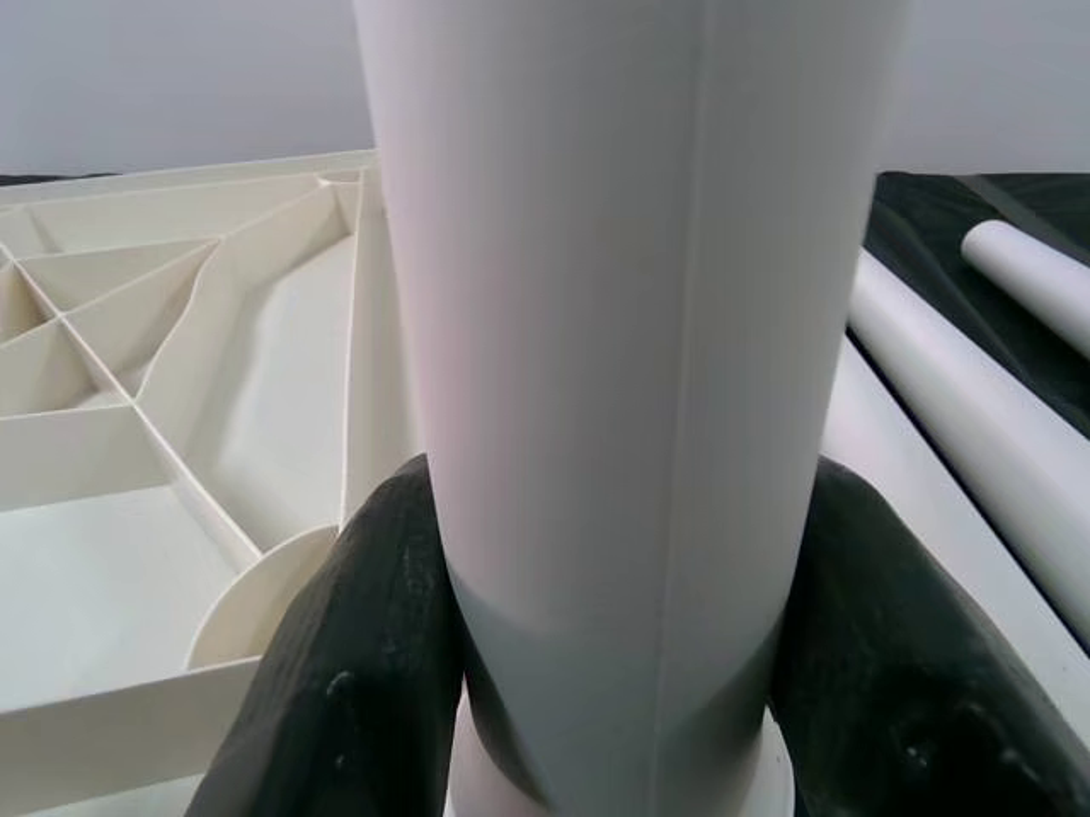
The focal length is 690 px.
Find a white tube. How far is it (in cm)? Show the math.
Location: (1039, 276)
Endpoints: (1022, 303), (1062, 254)
Apparent size = √((1062 - 1022)² + (303 - 254)²) = 63 px
Physical size ≈ 3.0 cm
Distance = focal length · physical size / apparent size = 690 · 3.0 / 63 = 32.9 cm
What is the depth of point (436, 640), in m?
0.062
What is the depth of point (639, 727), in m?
0.065
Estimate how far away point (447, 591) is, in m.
0.065
